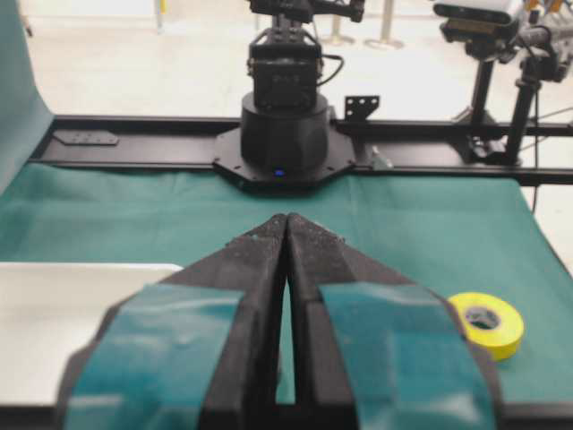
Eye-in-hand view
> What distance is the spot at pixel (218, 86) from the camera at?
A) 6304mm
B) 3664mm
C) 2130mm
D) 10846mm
B
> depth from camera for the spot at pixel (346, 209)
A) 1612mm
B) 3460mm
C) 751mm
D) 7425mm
C
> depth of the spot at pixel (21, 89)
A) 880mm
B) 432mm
A
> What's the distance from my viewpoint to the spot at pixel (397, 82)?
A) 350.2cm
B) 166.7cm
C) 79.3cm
A
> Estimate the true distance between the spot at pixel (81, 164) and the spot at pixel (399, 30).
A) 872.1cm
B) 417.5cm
B
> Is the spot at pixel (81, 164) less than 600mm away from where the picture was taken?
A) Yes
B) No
B
